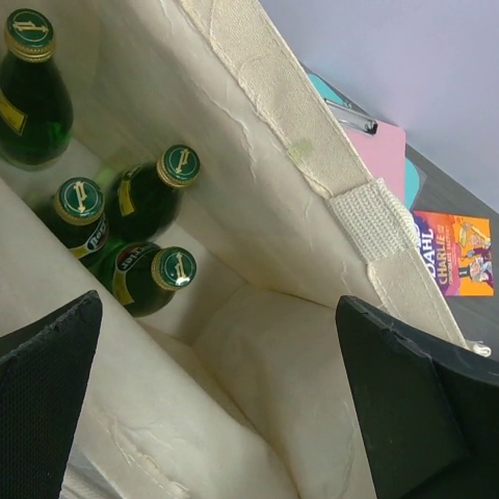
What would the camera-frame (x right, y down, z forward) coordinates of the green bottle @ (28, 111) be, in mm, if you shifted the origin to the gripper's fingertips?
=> -147, -122, 150
